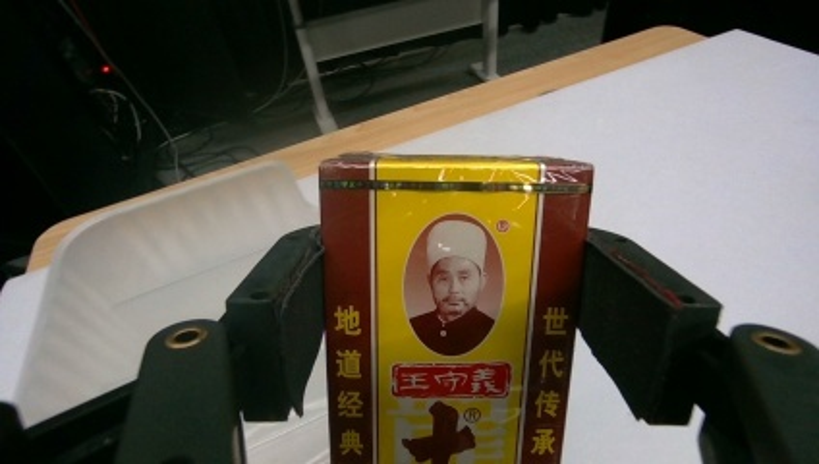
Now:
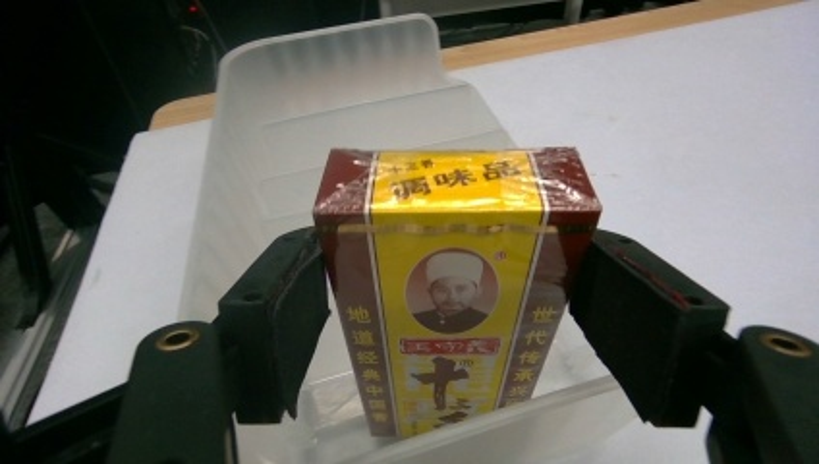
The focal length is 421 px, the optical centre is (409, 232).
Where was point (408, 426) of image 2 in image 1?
out of view
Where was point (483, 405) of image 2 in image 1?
out of view
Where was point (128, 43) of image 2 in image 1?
[31, 121]
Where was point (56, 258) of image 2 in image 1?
out of view
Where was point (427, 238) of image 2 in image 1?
moved
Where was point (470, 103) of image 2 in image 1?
hidden
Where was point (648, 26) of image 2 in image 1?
[531, 86]
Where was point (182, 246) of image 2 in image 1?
hidden
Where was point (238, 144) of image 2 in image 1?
[75, 349]
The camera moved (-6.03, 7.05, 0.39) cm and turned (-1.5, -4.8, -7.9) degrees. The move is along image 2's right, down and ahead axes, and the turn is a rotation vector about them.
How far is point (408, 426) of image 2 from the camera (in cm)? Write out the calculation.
Same point in image 1: out of view, so can't triangulate
Depth ≈ 15.0 cm
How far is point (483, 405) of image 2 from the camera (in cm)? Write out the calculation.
Same point in image 1: out of view, so can't triangulate
Depth ≈ 13.6 cm
